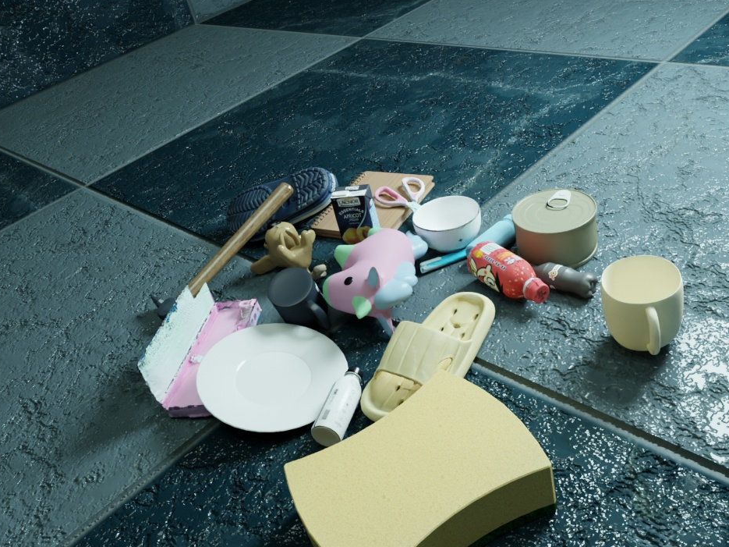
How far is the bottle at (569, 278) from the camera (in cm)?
104.4
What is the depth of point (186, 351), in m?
1.014
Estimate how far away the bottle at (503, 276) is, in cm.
105.3
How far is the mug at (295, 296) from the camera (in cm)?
108.1
